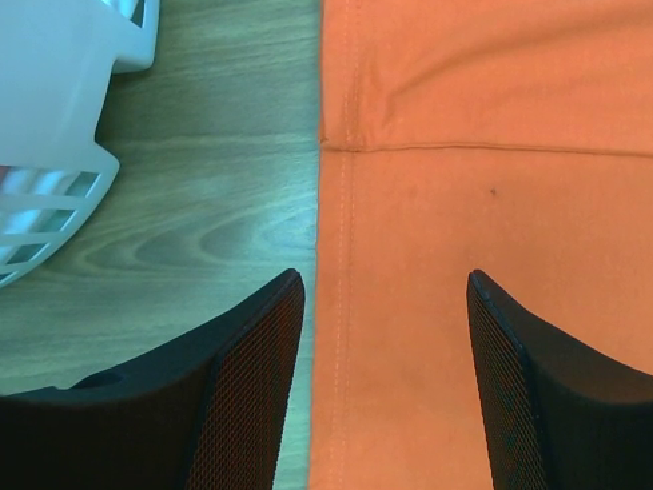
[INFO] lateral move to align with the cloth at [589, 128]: Right 99 millimetres.
